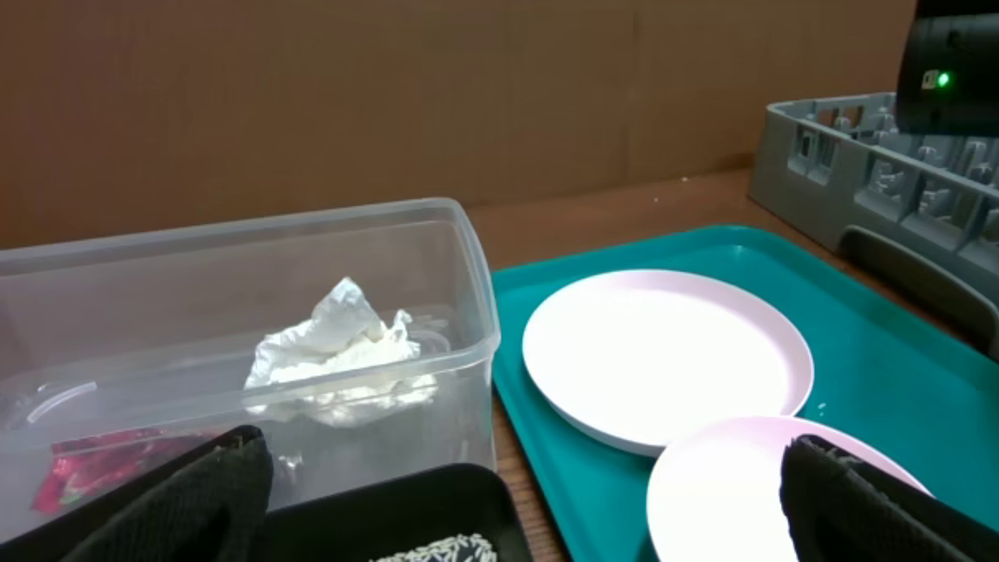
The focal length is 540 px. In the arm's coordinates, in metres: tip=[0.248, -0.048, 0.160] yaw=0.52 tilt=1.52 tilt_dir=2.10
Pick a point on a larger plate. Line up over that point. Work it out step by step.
Larger plate: at (665, 353)
Spot straight below the gripper: below the picture
Gap right in the picture ~ 0.090 m
Gap up in the picture ~ 0.229 m
Picture right, in the arm's axes = (cos(yaw), sin(yaw)) = (cos(0.52), sin(0.52)) = (0.868, 0.497)
Picture up, in the arm's axes = (-sin(yaw), cos(yaw)) = (-0.497, 0.868)
Move = gap right * picture right + gap up * picture up = 0.090 * (0.868, 0.497) + 0.229 * (-0.497, 0.868) = (-0.036, 0.244) m
Goal = tip + move = (0.248, -0.048) + (-0.036, 0.244) = (0.212, 0.196) m
Length of the move = sqrt((-0.036)**2 + 0.244**2) = 0.247 m
Lined up already (within 0.02 m)? 0.247 >= 0.02, so no
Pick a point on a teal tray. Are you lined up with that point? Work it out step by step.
Teal tray: at (910, 391)
Spot straight below the gripper: below the picture
Gap right in the picture ~ 0.236 m
Gap up in the picture ~ 0.190 m
Picture right, in the arm's axes = (cos(yaw), sin(yaw)) = (cos(0.52), sin(0.52)) = (0.868, 0.497)
Picture up, in the arm's axes = (-sin(yaw), cos(yaw)) = (-0.497, 0.868)
Move = gap right * picture right + gap up * picture up = 0.236 * (0.868, 0.497) + 0.190 * (-0.497, 0.868) = (0.110, 0.282) m
Goal = tip + move = (0.248, -0.048) + (0.110, 0.282) = (0.358, 0.234) m
Length of the move = sqrt(0.110**2 + 0.282**2) = 0.303 m
Lined up (within 0.02 m)? 0.303 >= 0.02, so no
